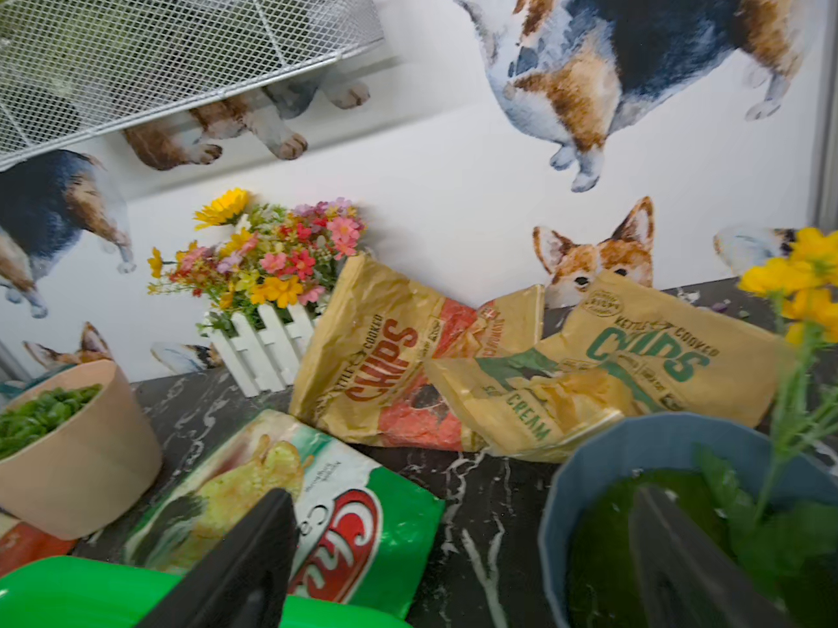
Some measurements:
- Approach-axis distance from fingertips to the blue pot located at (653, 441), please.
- The blue pot located at (653, 441) is 11.5 centimetres ahead.
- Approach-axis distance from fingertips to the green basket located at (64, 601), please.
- The green basket located at (64, 601) is 10.2 centimetres ahead.
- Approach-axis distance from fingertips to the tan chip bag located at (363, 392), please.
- The tan chip bag located at (363, 392) is 31.6 centimetres ahead.
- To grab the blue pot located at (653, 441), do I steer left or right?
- right
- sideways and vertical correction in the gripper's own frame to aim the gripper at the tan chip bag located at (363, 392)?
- The alignment correction needed for the tan chip bag located at (363, 392) in the gripper frame is 11.7 centimetres left and 25.9 centimetres down.
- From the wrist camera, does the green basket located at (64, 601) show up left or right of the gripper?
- Easy: left.
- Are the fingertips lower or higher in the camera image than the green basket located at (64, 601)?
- The fingertips are higher in the camera image.
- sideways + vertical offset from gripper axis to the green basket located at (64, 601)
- The sideways and vertical offset from the gripper's axis to the green basket located at (64, 601) is 27.1 centimetres left and 23.6 centimetres down.
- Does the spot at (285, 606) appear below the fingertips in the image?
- Yes.
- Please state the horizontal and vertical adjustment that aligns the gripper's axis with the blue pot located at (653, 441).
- The sideways and vertical offset from the gripper's axis to the blue pot located at (653, 441) is 10.5 centimetres right and 10.7 centimetres down.
